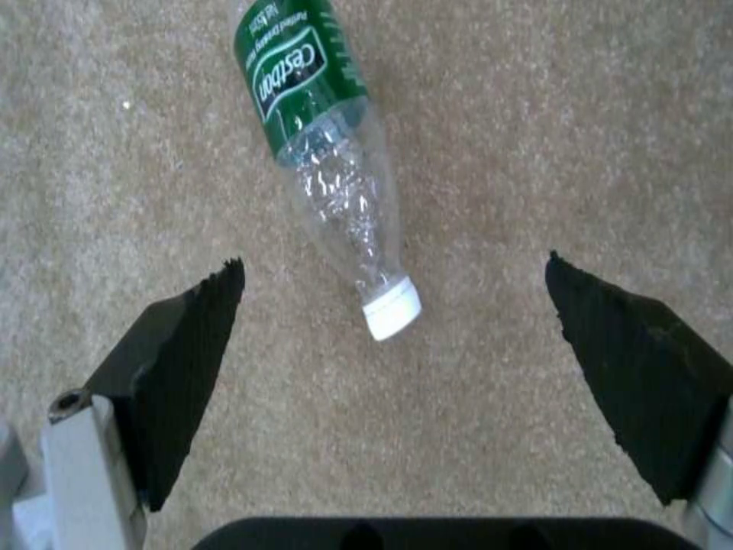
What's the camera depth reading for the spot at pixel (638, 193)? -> Maybe 23.2 cm.
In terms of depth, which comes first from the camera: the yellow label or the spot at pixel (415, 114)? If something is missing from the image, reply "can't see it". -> can't see it
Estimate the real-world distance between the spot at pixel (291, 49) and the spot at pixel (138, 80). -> Roughly 14.5 cm.
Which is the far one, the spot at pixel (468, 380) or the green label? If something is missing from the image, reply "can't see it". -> My answer is the spot at pixel (468, 380).
